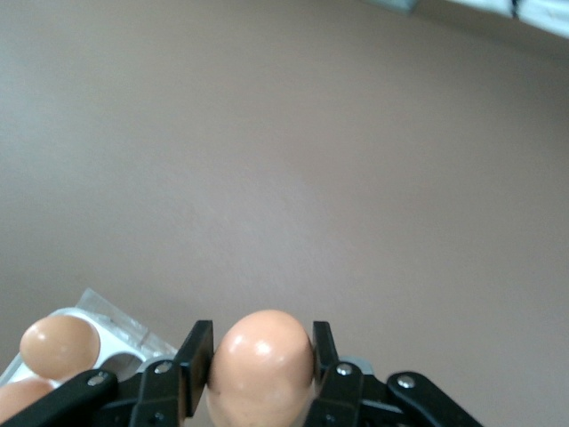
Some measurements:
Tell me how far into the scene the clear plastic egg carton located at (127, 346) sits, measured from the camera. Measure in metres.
0.258 m
